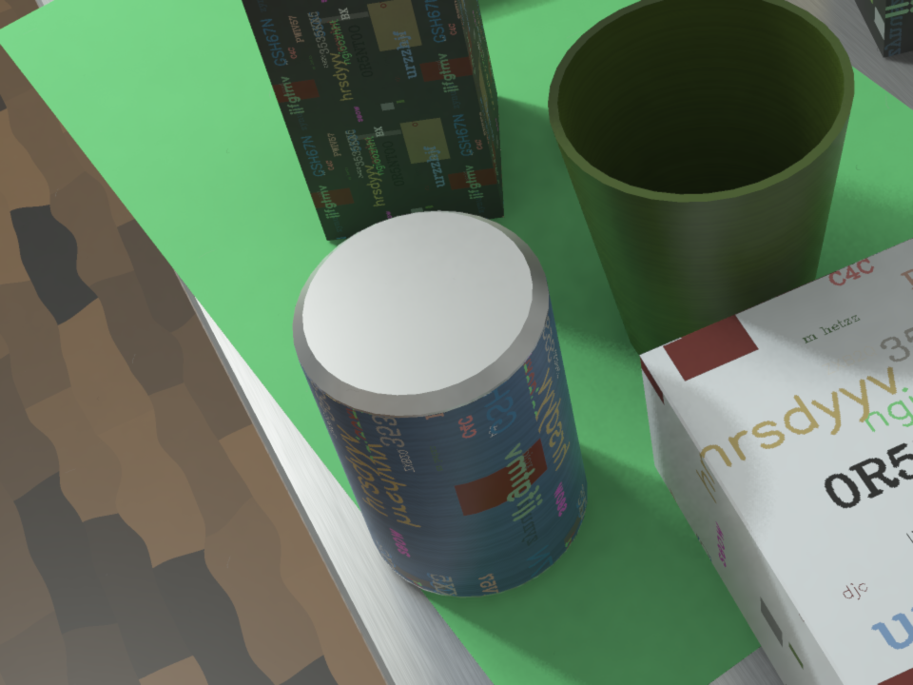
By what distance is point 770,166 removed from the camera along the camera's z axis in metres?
0.551

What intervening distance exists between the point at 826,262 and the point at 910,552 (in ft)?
0.552

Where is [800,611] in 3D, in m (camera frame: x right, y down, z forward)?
(0.091, 0.071, 0.428)

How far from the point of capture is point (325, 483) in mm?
557

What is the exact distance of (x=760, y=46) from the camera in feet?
1.705

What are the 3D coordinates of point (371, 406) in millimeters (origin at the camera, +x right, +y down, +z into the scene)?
(-23, 17, 438)

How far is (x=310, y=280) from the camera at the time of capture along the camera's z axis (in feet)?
1.535

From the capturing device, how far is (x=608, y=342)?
0.573m

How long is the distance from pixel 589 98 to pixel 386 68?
0.252ft

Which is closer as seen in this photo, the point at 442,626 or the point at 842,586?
the point at 842,586

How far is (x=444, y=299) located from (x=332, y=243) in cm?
17.9

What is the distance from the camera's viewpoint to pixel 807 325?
48.4 centimetres

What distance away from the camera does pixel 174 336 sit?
1733 millimetres

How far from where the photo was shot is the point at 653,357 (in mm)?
487

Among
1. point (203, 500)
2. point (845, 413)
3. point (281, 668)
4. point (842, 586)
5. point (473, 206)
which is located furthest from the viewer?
point (203, 500)

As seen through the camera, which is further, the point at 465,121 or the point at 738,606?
the point at 465,121
